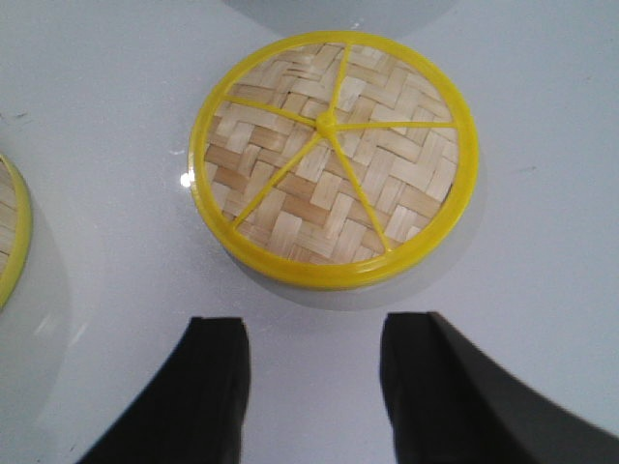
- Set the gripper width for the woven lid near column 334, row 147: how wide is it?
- 22 cm
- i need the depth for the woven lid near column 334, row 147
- 34 cm
